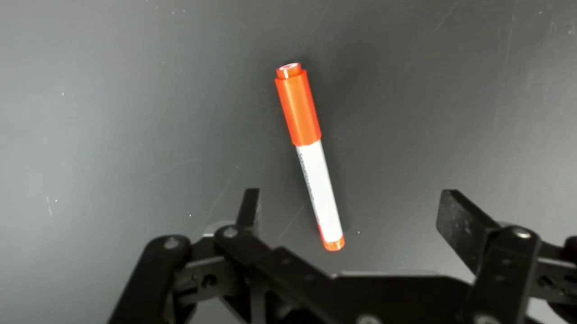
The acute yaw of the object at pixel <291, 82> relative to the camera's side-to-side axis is 75°.
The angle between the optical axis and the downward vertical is 26°.
